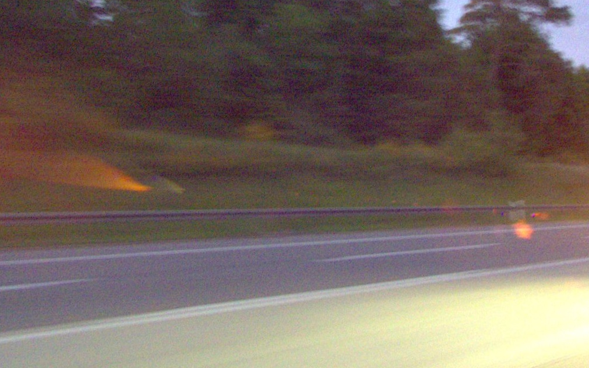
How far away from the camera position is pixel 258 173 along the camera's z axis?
1020 inches

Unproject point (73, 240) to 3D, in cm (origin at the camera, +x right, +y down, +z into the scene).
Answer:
(-590, 147, 1589)

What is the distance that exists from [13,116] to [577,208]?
98.7ft

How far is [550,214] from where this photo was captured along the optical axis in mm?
30193

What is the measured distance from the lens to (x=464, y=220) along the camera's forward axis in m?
26.0

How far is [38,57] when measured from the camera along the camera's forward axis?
30836mm

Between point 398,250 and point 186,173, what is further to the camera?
point 186,173

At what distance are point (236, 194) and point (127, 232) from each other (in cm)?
695

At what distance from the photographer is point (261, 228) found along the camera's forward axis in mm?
19426

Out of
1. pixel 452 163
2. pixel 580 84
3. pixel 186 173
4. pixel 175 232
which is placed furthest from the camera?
pixel 580 84

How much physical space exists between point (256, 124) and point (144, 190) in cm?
1252

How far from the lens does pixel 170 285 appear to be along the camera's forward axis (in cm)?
918

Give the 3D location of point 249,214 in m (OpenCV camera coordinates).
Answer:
(-1.50, 1.02, 19.99)

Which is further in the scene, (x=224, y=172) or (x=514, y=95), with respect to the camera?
(x=514, y=95)

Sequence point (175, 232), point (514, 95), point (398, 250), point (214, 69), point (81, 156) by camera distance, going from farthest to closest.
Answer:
point (514, 95)
point (214, 69)
point (81, 156)
point (175, 232)
point (398, 250)

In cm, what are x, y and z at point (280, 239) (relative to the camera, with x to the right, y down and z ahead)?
(-41, 167, 1830)

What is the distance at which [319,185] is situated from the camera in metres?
26.9

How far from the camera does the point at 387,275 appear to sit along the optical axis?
33.4ft

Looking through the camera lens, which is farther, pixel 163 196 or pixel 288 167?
pixel 288 167

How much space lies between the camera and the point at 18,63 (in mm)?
29247

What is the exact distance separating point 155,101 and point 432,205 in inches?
665

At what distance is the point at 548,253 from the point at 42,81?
2387 centimetres

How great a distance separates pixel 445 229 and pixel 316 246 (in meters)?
8.78
